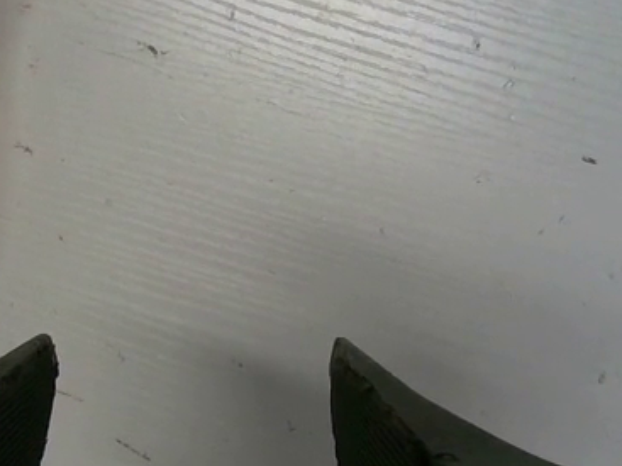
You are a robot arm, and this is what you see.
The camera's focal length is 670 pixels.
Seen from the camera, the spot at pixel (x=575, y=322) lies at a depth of 23.5 cm.
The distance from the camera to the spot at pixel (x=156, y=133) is 23.9 cm.
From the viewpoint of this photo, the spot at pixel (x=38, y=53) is 23.8 cm away.
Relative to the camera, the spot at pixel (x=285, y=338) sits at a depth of 24.4 cm.
